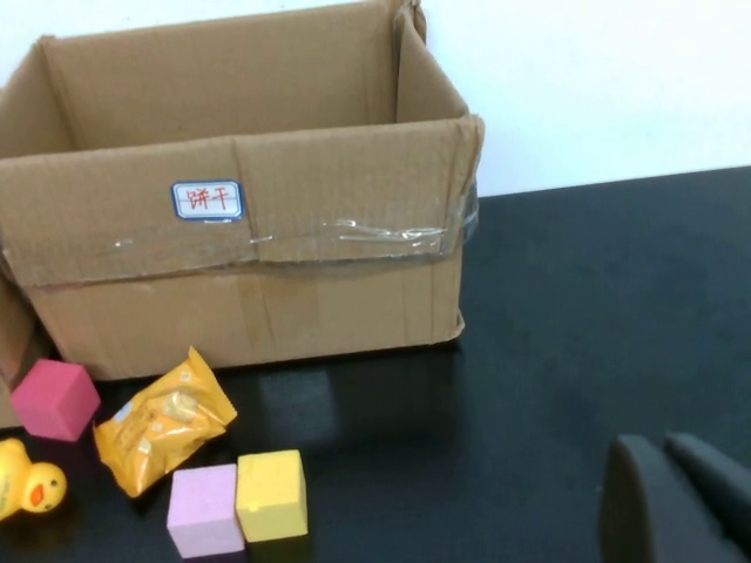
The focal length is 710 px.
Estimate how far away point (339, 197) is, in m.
0.415
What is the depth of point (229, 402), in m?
0.460
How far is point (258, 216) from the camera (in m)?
0.419
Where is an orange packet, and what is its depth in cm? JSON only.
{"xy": [183, 409], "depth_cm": 45.5}
